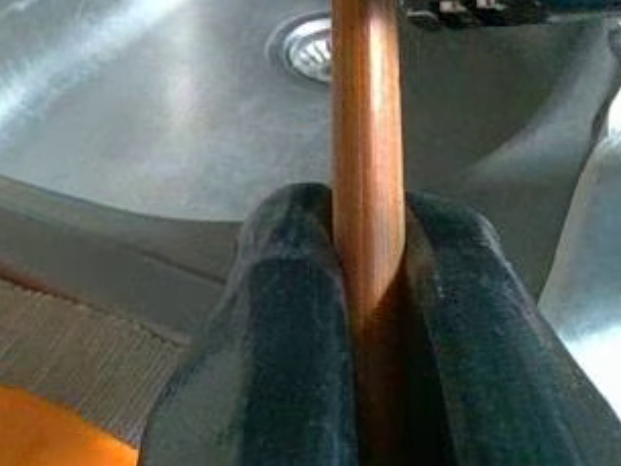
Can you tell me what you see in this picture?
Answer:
Two dark gripper fingers are on either side of a reddish-brown rod above a shiny metal basin, with a ribbed surface and something orange at the lower left.
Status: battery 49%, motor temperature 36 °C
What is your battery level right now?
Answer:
49%
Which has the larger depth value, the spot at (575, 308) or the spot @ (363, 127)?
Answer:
the spot at (575, 308)
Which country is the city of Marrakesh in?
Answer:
Marrakesh is in Morocco.
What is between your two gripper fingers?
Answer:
A reddish-brown rod is between my two gripper fingers.
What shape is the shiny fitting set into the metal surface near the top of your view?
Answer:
Round
